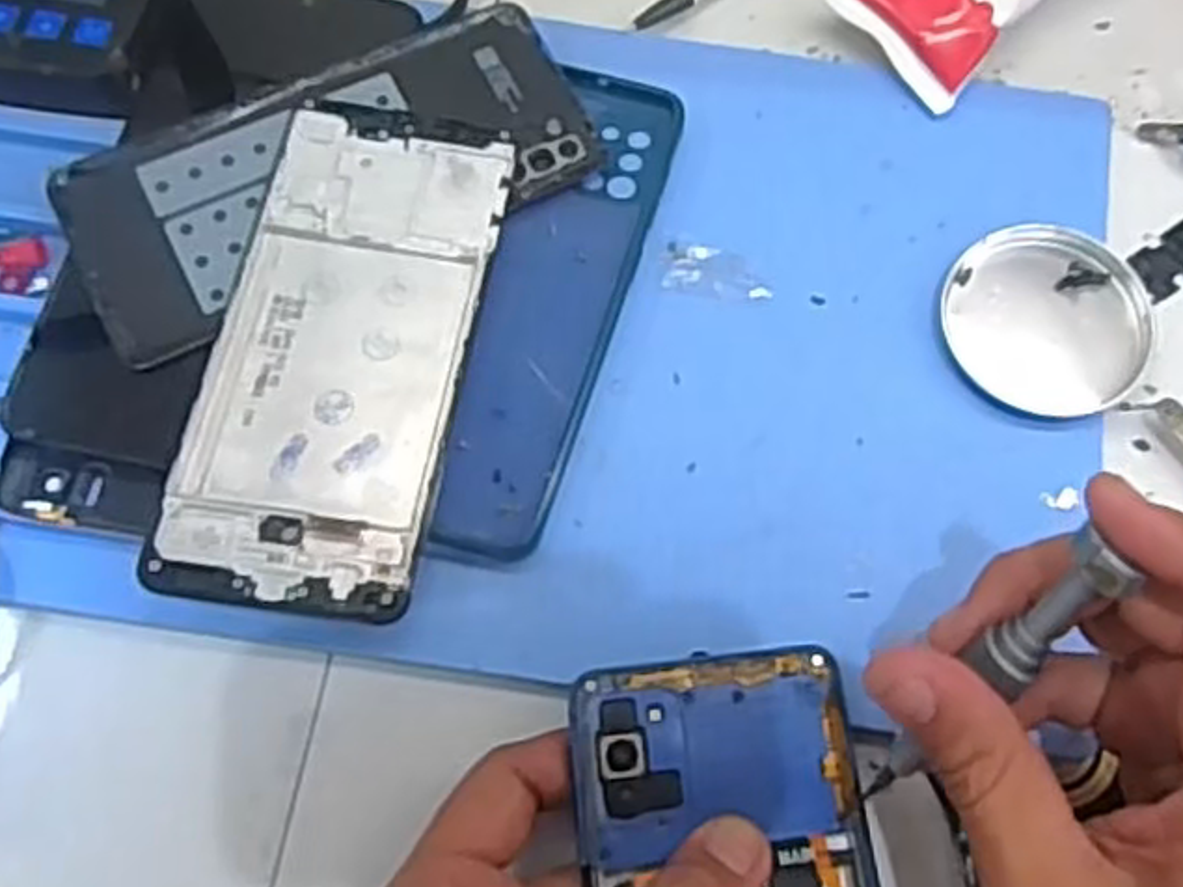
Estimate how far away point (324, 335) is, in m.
0.364
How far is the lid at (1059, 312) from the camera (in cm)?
39.4
